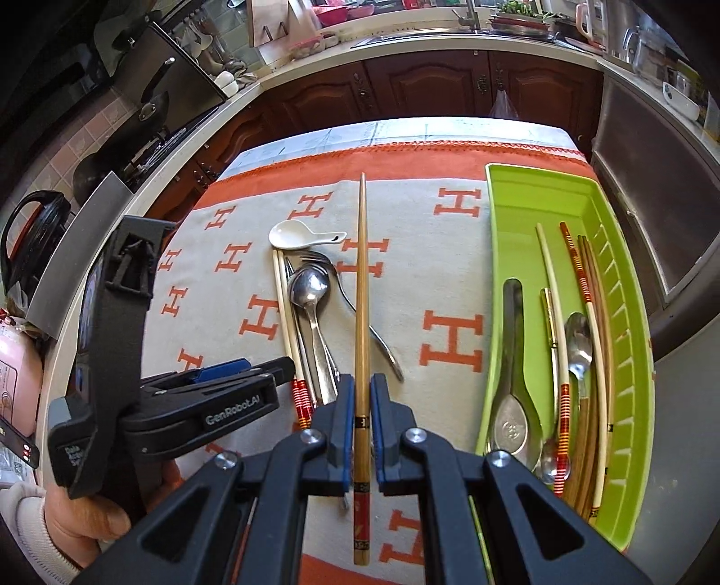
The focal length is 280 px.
What is the distance between the camera and the green tray at (x=536, y=189)?
204 mm
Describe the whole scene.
A gripper holds a chopstick over a table in a kitchen, with spoons, a fork and more chopsticks lying on a cloth patterned with orange H shapes. A green tray on the right holds more spoons and chopsticks. Dark red-brown cabinets and a counter curve around the background.
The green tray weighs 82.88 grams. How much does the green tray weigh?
The green tray weighs 82.88 grams.
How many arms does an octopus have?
An octopus has eight arms.
Which is farther away in this picture, the point at (x=464, y=440) or the point at (x=268, y=197)?
the point at (x=268, y=197)
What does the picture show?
It shows a gripper holding a chopstick above a kitchen table with cutlery and a green tray.
What's the as-the-crow-flies distance from the point at (x=438, y=437) to the green tray at (x=536, y=189)?
245 mm
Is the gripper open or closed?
Closed on a chopstick
